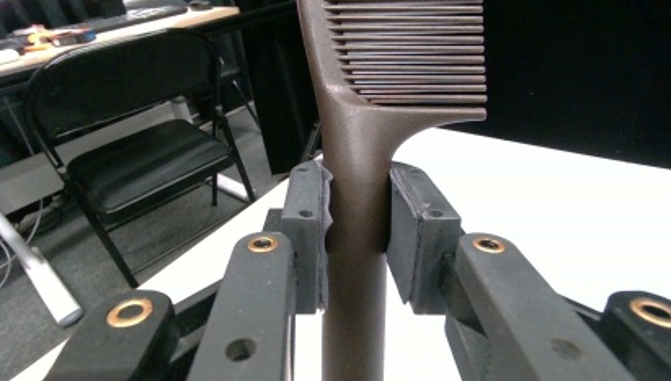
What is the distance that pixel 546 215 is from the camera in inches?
13.28

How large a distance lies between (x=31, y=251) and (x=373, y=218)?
157.2cm

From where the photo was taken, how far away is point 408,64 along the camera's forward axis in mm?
98

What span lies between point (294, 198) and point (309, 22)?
51 mm

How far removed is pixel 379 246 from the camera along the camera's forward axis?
0.335 ft

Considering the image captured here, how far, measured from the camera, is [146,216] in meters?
1.478

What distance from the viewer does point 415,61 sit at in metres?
0.098

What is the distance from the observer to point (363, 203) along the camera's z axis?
0.324ft

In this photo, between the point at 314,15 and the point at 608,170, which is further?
the point at 608,170

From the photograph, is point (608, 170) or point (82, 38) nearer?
point (608, 170)

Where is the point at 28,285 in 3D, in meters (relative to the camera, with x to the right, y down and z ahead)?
(-1.086, 0.335, 1.231)

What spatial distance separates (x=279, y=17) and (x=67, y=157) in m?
0.864

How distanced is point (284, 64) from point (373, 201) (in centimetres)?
114.8

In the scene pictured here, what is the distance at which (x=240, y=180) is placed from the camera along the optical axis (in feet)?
5.302

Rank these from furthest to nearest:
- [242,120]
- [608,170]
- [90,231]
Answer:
1. [242,120]
2. [90,231]
3. [608,170]

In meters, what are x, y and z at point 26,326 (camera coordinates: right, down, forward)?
(-0.965, 0.424, 1.088)

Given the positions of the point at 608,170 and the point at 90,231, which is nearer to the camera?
the point at 608,170

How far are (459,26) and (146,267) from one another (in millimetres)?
1360

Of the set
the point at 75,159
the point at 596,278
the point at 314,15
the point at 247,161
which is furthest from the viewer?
the point at 247,161

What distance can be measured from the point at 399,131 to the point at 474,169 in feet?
1.140

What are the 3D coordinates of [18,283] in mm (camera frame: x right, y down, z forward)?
(-1129, 332, 1239)

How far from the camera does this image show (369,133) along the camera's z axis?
96mm

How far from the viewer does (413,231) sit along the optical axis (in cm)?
8.1
